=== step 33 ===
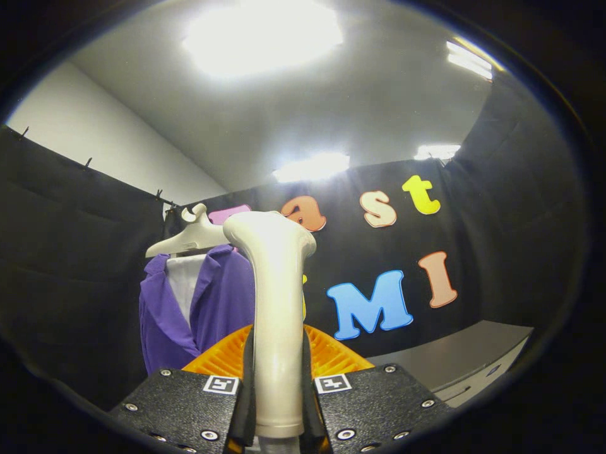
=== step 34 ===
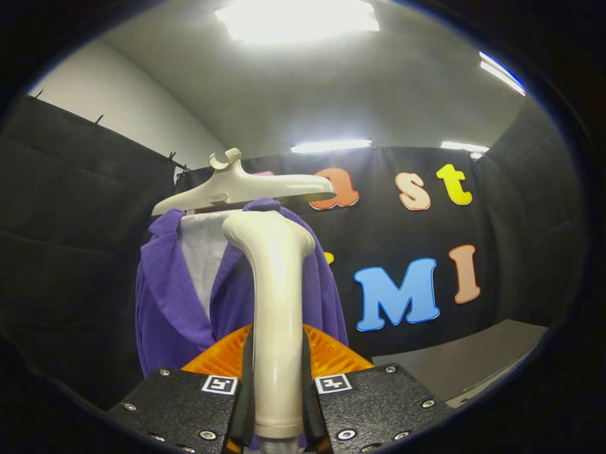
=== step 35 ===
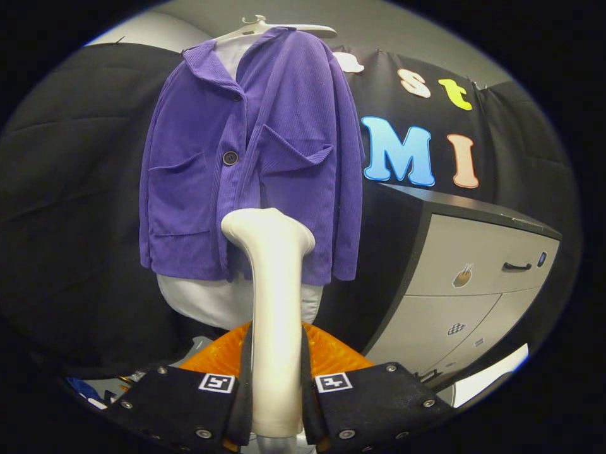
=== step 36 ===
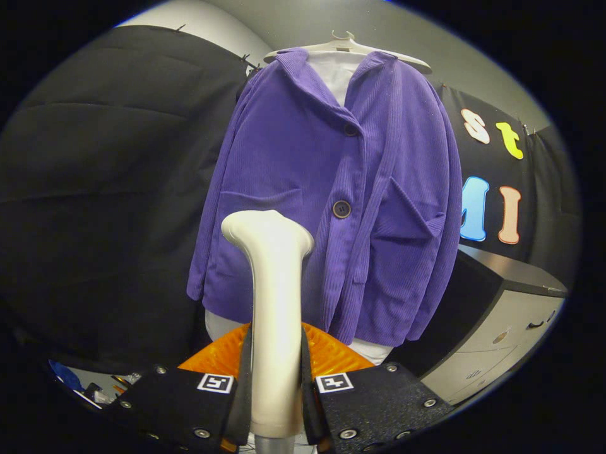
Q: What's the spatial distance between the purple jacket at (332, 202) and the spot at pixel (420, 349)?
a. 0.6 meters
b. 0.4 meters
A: b. 0.4 meters
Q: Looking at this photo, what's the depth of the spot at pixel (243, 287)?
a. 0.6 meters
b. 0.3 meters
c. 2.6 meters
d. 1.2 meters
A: b. 0.3 meters
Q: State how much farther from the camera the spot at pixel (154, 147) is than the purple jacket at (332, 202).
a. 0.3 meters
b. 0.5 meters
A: a. 0.3 meters
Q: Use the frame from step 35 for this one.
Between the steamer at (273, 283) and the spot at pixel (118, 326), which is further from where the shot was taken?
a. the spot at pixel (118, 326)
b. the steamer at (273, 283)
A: a. the spot at pixel (118, 326)
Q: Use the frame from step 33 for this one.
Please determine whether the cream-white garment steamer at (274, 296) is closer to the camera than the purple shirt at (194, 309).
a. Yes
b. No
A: a. Yes
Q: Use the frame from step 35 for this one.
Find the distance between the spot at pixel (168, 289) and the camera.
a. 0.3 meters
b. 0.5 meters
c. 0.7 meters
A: a. 0.3 meters
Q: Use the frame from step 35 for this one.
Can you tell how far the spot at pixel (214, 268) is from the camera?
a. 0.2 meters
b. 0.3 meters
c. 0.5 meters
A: b. 0.3 meters
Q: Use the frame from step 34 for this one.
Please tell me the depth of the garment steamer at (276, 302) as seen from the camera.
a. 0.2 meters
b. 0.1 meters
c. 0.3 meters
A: b. 0.1 meters
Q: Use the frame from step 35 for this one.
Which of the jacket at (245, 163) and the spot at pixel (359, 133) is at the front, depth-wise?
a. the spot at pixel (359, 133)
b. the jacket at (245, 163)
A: b. the jacket at (245, 163)
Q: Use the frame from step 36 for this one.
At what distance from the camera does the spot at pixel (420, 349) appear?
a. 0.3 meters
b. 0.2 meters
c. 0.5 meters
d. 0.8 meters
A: a. 0.3 meters
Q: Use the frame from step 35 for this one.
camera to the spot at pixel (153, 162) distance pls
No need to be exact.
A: 0.3 meters.
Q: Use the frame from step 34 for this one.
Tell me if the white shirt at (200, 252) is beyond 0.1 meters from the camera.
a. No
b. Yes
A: b. Yes
